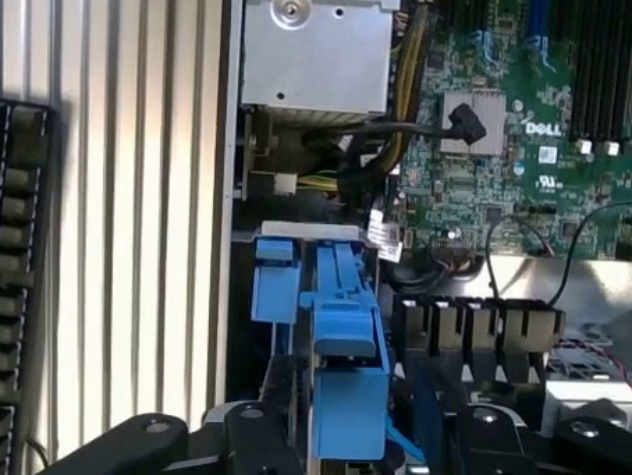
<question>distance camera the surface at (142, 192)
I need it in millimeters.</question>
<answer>401</answer>
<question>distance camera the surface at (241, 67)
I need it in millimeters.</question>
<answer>229</answer>
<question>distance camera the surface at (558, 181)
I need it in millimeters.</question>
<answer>400</answer>
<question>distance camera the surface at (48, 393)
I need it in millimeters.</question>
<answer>421</answer>
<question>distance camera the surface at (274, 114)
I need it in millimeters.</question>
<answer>271</answer>
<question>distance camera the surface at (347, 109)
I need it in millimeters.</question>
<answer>235</answer>
